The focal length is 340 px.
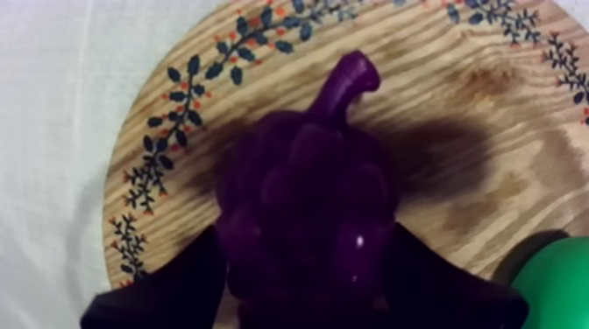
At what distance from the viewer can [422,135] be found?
14.1 cm

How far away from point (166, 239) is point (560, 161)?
20.4 centimetres

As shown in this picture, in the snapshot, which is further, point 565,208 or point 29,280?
point 29,280

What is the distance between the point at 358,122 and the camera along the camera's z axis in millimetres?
143

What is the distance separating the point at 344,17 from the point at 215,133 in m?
0.076

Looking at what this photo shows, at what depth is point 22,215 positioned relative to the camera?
19.0 cm

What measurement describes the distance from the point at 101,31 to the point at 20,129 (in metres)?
0.098

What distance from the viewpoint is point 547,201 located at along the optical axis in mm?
137

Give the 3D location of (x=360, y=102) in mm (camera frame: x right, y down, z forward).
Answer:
(28, -27, 141)

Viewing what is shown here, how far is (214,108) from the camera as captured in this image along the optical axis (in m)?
0.146

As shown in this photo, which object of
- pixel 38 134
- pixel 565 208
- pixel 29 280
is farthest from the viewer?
pixel 29 280

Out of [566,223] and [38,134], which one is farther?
[38,134]

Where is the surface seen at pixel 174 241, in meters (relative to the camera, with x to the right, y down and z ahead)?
(-0.060, 0.037, 0.162)

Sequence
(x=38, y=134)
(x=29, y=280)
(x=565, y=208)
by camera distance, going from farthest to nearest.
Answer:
(x=29, y=280) > (x=38, y=134) > (x=565, y=208)

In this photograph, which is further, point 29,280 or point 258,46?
point 29,280

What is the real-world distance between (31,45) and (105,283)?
169mm

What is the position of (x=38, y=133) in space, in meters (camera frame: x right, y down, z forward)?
(-0.169, -0.022, 0.176)

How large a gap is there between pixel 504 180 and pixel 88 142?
22.3 centimetres

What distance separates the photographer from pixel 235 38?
13.7 centimetres

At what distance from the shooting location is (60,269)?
19.1cm

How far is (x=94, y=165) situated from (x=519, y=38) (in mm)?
231

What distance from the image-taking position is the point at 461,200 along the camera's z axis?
0.144m

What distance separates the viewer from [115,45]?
0.159 metres
